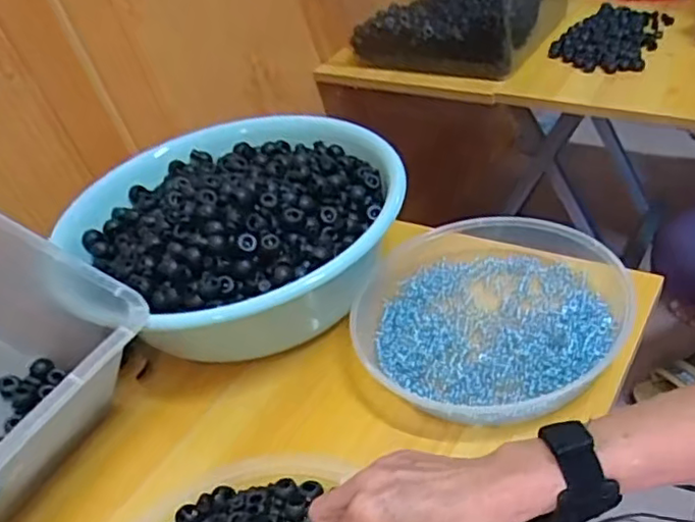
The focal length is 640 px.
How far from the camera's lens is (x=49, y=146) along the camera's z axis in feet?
2.40

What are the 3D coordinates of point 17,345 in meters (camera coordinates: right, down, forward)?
(-0.262, 0.076, 0.585)

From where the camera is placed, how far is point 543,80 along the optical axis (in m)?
0.87

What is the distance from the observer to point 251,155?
2.227 feet

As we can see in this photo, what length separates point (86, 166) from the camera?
75.9cm

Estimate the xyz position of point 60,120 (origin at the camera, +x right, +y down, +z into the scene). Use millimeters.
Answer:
(-272, -128, 739)

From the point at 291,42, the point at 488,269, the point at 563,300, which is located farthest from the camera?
the point at 291,42

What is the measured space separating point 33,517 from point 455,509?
0.34 meters

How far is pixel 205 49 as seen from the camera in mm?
869

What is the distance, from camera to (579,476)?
0.32m

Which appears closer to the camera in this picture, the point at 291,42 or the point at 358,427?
the point at 358,427

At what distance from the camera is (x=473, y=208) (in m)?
1.60

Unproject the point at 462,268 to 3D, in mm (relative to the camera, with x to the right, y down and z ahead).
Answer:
(111, 9, 601)

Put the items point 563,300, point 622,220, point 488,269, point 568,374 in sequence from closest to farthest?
1. point 568,374
2. point 563,300
3. point 488,269
4. point 622,220

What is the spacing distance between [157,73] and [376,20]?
31.9cm

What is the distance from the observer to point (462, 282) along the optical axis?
1.932 ft

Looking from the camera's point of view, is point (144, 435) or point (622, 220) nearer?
point (144, 435)

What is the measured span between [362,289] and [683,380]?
0.69m

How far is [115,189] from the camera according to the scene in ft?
2.25

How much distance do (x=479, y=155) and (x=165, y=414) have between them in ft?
3.72

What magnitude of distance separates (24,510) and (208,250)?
238mm

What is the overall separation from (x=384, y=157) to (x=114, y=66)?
32.7 centimetres

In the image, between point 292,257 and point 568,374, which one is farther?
point 292,257
